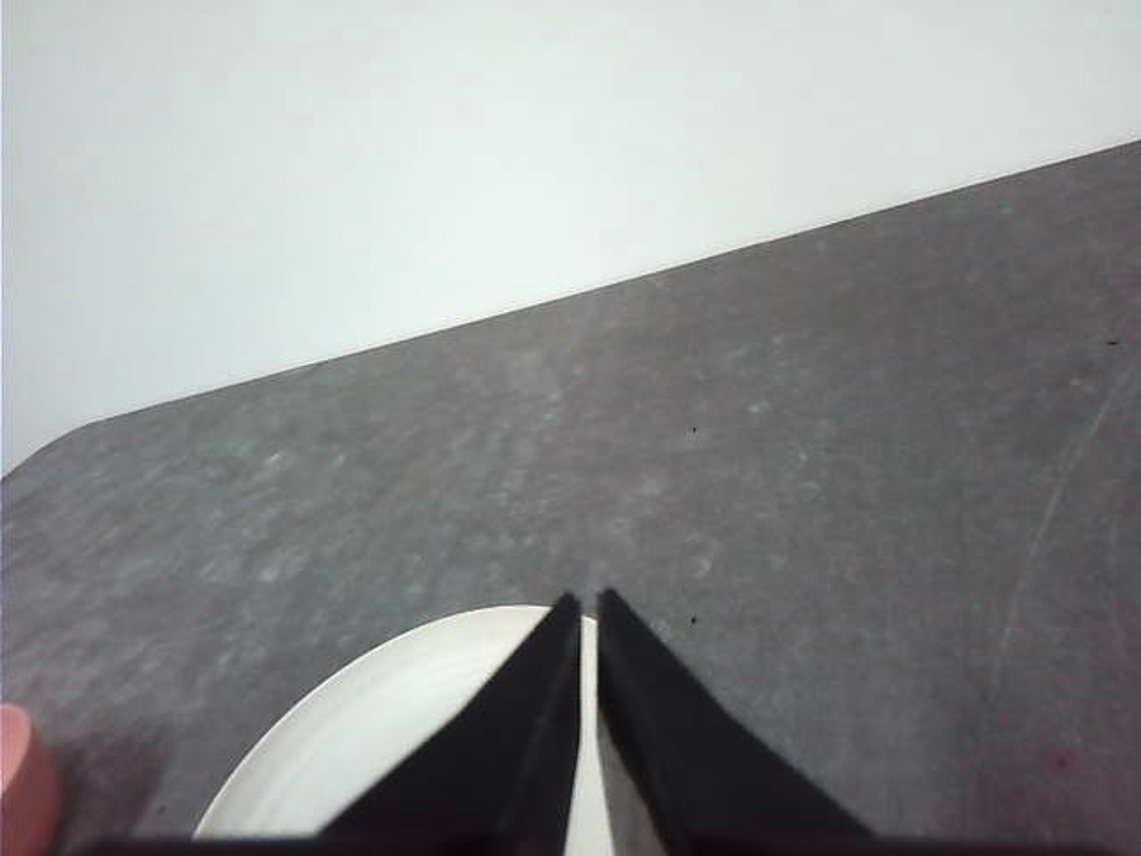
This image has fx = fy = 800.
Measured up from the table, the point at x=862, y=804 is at 0.0 centimetres.
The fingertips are 17.5 centimetres off the table.
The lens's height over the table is 25.8 centimetres.
